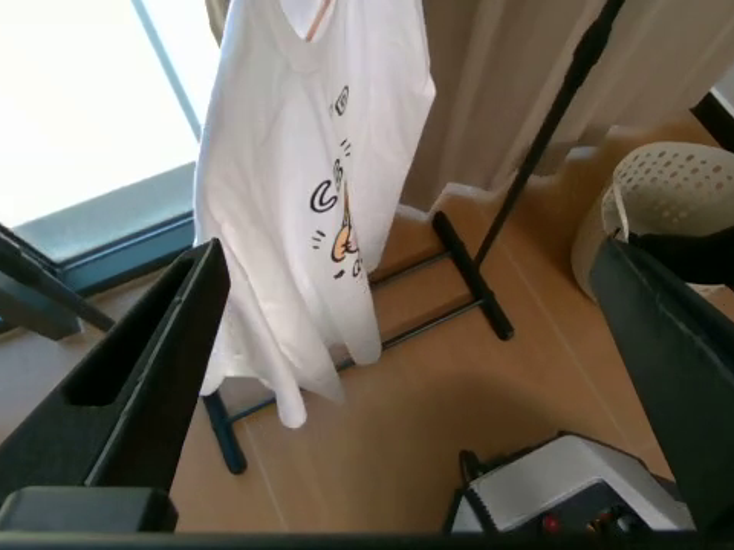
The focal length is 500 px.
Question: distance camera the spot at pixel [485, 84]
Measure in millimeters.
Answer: From where the picture was taken, the spot at pixel [485, 84] is about 1010 mm away.

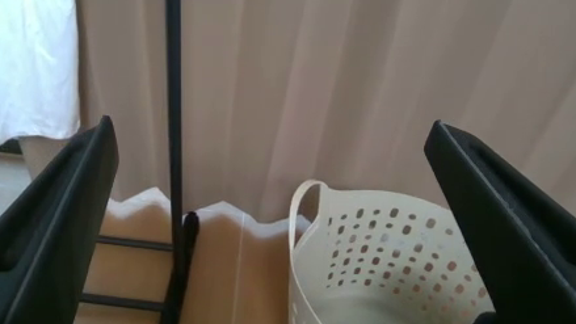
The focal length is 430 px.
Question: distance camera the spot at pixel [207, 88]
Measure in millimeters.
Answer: From where the picture was taken, the spot at pixel [207, 88] is about 865 mm away.

